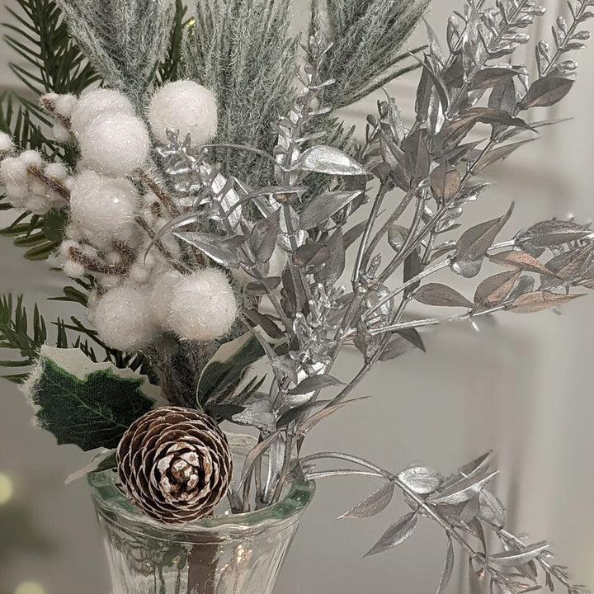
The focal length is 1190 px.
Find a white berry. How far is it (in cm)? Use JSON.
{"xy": [184, 111], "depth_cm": 35.5}
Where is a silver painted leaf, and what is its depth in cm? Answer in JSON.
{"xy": [551, 233], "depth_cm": 35.7}
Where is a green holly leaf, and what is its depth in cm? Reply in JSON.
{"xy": [86, 398], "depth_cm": 38.9}
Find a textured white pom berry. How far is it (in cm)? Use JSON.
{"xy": [202, 306], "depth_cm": 35.5}
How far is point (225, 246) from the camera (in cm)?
34.5
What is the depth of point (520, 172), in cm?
51.3
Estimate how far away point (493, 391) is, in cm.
53.1
